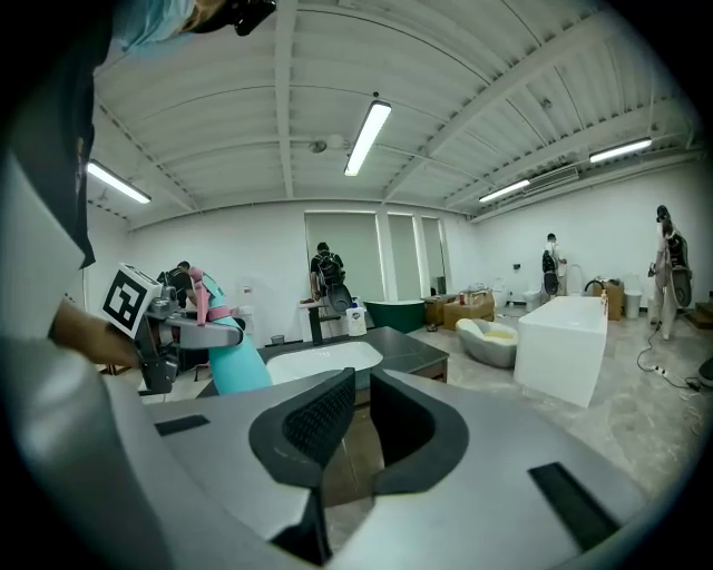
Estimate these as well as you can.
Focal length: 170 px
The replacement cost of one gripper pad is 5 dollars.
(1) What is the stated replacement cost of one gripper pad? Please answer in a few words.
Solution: 5 dollars
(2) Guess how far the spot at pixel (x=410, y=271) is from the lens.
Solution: Looks like 3.88 m.
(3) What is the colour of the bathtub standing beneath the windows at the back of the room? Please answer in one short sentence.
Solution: The bathtub is dark green.
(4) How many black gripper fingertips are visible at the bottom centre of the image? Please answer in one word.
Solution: Two
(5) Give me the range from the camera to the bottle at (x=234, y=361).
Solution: 0.18 m or so.
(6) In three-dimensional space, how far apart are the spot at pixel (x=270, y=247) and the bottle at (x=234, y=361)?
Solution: I get 3.12 m.
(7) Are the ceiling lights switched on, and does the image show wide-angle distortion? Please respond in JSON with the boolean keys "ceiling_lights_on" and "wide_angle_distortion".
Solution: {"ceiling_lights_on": true, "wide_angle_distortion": true}
